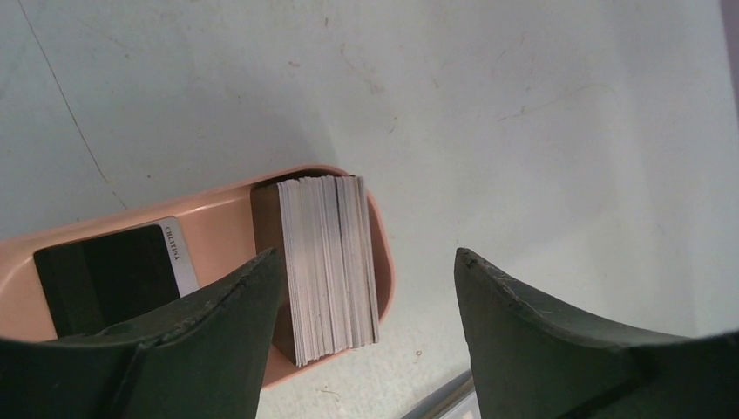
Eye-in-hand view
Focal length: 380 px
Operator: Guess how far the salmon-pink card holder at (218, 227) is from the lens. I need it in mm.
Robot: The depth is 208 mm.
Operator: Need depth of the point at (237, 164) from the camera. I need it in mm.
Robot: Somewhere near 215 mm.
Operator: does the point at (636, 137) sit further than 800 mm away from the lens
(yes/no)
Robot: no
Operator: Check if the point at (640, 320) is closer to camera than the black card at (96, 279). (yes/no)
Robot: no
Operator: Which has the larger depth value, the point at (403, 370) or the point at (639, 223)?
Robot: The point at (639, 223) is the farther one.
Operator: Camera-to-point at (280, 331) range, in mm?
Robot: 188 mm from the camera.
Operator: the depth at the point at (703, 178), in mm?
Robot: It's roughly 429 mm from the lens.
Operator: how far is it the salmon-pink card holder at (218, 227) to the black card at (96, 279)
I need it in mm.
Robot: 61 mm
